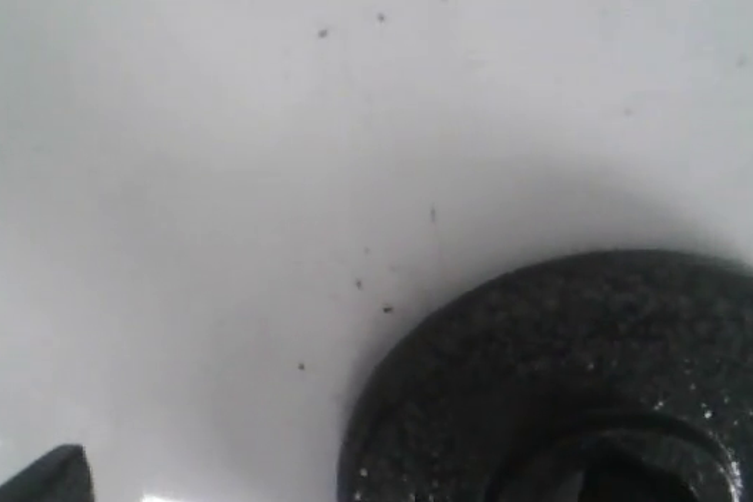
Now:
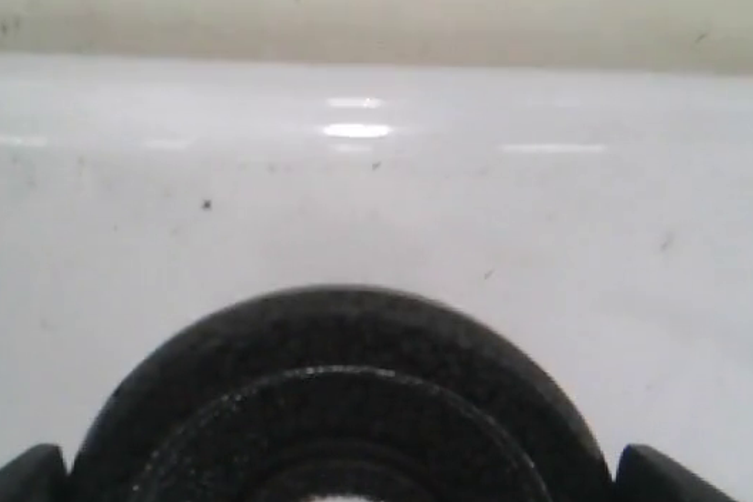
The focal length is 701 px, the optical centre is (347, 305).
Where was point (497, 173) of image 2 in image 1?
out of view
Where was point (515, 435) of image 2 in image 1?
moved
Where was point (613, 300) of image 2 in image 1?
out of view
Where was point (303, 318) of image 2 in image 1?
moved
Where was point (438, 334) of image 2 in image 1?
moved
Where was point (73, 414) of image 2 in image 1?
[162, 121]
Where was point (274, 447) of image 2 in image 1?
moved
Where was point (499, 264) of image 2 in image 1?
out of view
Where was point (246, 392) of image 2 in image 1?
moved
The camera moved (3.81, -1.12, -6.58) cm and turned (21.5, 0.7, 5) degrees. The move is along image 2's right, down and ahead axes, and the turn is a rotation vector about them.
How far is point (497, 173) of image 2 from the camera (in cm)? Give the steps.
In image 1: out of view, so can't triangulate
Depth by eye ≈ 16.8 cm
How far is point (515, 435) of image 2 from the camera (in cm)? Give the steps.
In image 1: it moved, so can't triangulate
Depth by eye ≈ 9.2 cm
